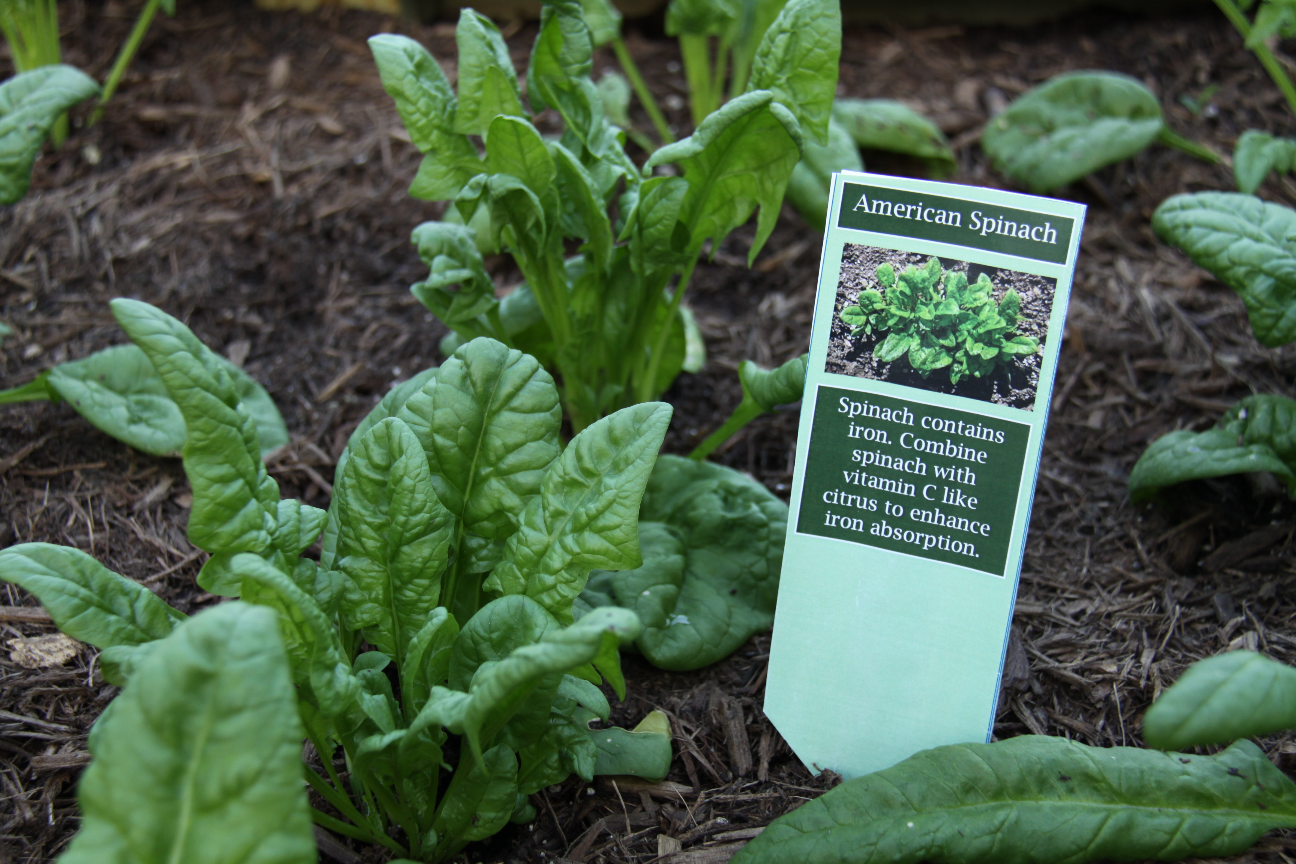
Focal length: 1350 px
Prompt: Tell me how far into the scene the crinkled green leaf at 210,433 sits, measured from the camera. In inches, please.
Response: Looks like 15.9 in.

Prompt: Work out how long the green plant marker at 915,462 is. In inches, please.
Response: Estimated 7.8 in.

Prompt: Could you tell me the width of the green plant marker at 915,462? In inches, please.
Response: It measures about 3.1 in.

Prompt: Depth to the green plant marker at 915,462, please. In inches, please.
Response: 17.7 in or so.

